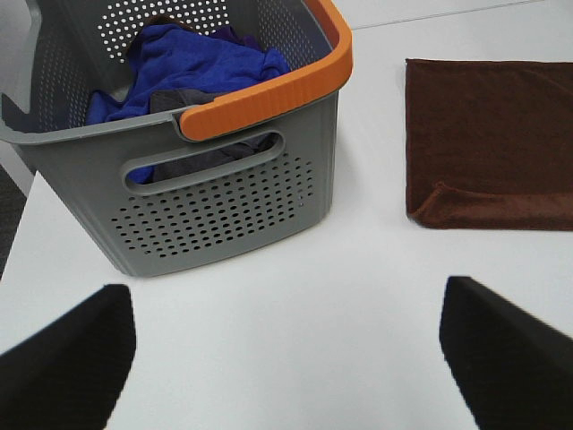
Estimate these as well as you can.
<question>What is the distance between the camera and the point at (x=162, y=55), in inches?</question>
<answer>The depth is 23.1 in.</answer>
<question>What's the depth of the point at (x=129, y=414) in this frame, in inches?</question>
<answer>Looks like 13.7 in.</answer>
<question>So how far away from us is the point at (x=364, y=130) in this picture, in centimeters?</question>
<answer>About 54.8 cm.</answer>
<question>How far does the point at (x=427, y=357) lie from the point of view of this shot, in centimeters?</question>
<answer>Approximately 35.7 cm.</answer>
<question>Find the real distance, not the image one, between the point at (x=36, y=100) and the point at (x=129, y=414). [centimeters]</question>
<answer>approx 27.4 cm</answer>
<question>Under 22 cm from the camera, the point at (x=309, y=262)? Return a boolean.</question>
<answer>False</answer>
